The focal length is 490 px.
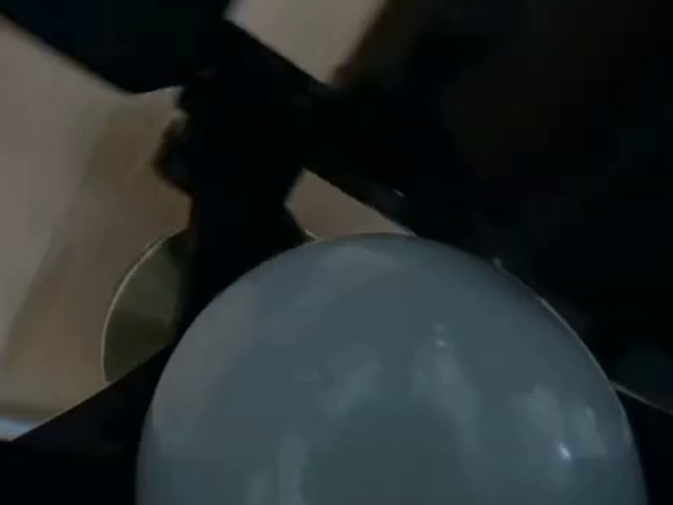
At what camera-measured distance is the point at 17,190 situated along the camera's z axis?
15.4 cm

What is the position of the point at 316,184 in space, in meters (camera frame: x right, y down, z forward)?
(-0.008, -0.027, 0.199)

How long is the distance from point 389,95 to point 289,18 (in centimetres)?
13.1

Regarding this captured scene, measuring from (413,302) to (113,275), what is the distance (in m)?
0.137

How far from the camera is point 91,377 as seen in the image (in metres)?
0.164

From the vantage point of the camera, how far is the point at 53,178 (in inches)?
6.24

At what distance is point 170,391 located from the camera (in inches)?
2.53

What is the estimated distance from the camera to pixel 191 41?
75mm

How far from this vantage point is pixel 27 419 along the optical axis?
156mm

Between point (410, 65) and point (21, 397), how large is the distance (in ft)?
0.524

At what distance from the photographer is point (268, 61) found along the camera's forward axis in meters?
0.091

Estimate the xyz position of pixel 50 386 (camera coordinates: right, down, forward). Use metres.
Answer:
(-0.098, 0.046, 0.158)

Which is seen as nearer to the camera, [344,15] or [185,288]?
[185,288]

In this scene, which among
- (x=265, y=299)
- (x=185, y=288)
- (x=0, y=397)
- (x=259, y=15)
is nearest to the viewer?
(x=265, y=299)

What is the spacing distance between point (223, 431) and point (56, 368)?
0.132 meters

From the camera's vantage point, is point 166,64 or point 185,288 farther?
point 185,288

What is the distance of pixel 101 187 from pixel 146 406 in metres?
0.121

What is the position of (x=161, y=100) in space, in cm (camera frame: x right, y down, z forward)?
(-6.3, -5.5, 17.3)

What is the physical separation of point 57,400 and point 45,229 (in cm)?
5.8

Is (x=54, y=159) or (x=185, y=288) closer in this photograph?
(x=185, y=288)

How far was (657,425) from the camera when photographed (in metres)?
0.067

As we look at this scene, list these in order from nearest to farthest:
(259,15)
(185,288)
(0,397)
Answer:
(185,288)
(0,397)
(259,15)

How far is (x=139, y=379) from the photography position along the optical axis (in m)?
0.074
